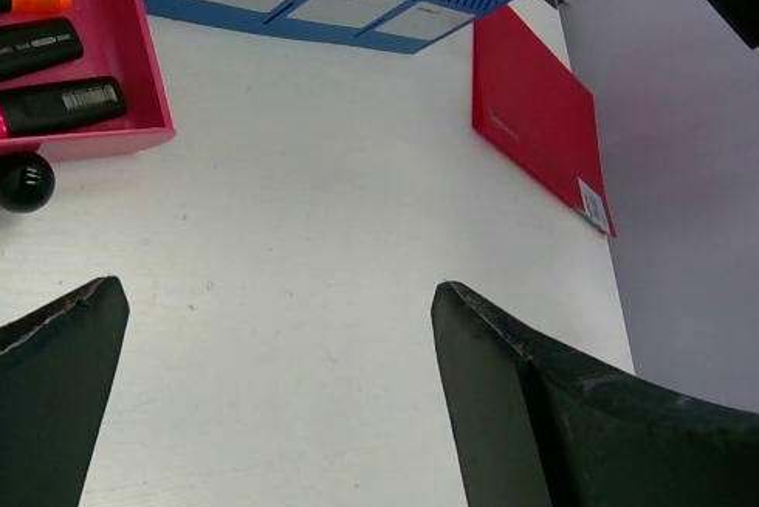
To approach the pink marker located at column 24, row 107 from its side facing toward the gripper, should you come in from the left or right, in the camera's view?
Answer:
Right
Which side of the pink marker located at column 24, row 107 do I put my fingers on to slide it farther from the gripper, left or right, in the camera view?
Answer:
Right
